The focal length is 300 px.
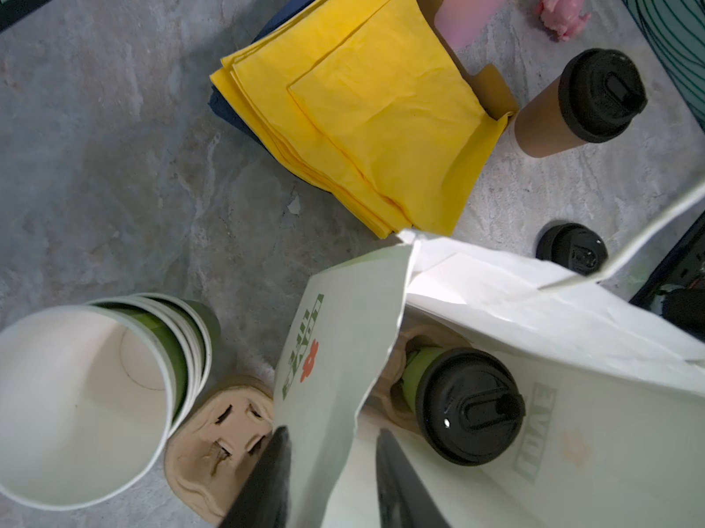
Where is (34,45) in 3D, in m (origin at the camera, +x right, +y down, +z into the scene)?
(-0.327, -0.210, 0.286)

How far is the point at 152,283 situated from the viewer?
303mm

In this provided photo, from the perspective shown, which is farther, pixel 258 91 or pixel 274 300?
pixel 274 300

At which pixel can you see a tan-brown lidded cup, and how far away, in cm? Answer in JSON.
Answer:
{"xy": [574, 104], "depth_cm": 32.6}

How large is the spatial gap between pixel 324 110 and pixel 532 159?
30.6 centimetres

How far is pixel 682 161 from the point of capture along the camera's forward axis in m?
0.491

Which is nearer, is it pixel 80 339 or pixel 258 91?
pixel 80 339

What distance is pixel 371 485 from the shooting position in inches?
6.85

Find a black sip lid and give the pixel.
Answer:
(464, 407)

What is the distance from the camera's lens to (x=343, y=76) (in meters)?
0.297

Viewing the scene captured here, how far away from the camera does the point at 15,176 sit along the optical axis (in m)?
0.277

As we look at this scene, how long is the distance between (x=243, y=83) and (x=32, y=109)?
9.51 inches

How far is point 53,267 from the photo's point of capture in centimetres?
28.1

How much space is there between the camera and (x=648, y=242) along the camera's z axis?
0.468 m

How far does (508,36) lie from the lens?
425 millimetres

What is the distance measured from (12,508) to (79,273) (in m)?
0.228

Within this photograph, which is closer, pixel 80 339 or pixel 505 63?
pixel 80 339

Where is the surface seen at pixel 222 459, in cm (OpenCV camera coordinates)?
(-12.9, 18.0, 27.9)

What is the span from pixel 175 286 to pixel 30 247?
0.142m
